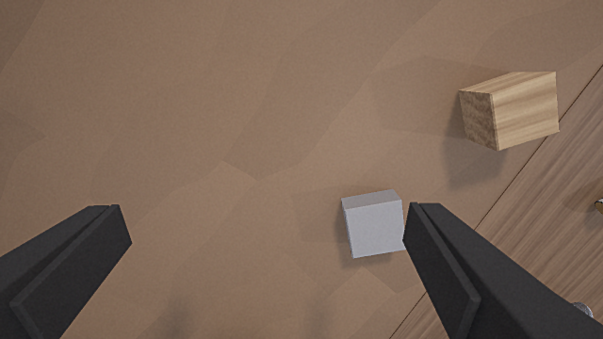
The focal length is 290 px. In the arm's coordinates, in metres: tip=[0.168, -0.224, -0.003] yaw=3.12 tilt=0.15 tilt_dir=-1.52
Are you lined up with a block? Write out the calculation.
Block: pixel (374, 223)
Where the gripper would land: (284, 148)
Gap right in the image ≈ 0.053 m
Gap up in the image ≈ -0.041 m
Image right, in the arm's axes = (cos(yaw), sin(yaw)) = (cos(3.12), sin(3.12)) = (-1.000, 0.022)
Image up, in the arm's axes = (-sin(yaw), cos(yaw)) = (-0.022, -1.000)
Move = gap right × image right + gap up × image up = 0.053 × (-1.000, 0.022) + (-0.041) × (-0.022, -1.000) = (-0.052, 0.042) m
New position = tip + move = (0.168, -0.224) + (-0.052, 0.042) = (0.116, -0.182) m
Distance to move = √((-0.052)² + 0.042²) = 0.067 m
Lined up (within 0.02 m)? 0.067 ≥ 0.02, so no
